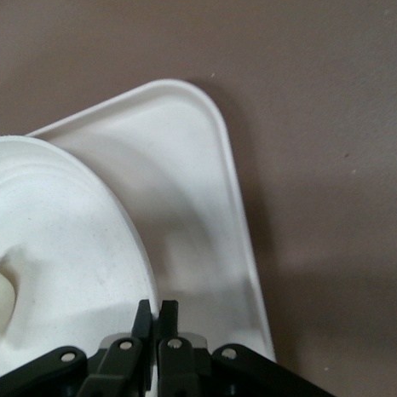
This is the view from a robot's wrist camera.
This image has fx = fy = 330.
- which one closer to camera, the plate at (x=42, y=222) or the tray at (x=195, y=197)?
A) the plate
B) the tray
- B
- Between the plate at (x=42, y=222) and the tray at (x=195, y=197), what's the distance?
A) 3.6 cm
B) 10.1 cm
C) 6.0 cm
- B
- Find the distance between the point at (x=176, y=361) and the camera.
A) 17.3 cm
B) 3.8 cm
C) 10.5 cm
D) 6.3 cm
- C
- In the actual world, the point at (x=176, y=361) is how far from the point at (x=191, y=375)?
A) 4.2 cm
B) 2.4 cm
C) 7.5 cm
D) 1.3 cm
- D
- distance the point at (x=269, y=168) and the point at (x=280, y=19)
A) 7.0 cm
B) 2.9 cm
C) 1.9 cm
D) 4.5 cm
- A
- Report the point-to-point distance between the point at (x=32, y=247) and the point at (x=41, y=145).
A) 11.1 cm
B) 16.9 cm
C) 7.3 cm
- C
